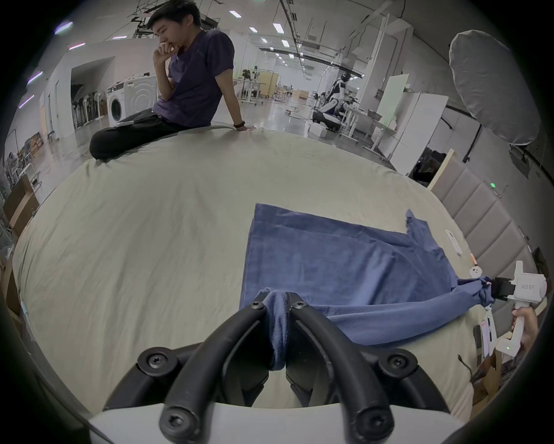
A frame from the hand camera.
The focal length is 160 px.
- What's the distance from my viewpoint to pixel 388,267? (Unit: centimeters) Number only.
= 28
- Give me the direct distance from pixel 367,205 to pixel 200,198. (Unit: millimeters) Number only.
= 431
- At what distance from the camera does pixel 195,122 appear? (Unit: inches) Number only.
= 23
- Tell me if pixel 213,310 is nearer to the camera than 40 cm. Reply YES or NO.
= YES.
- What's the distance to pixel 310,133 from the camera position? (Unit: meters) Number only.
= 2.68
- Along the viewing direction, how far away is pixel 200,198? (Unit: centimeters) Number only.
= 32
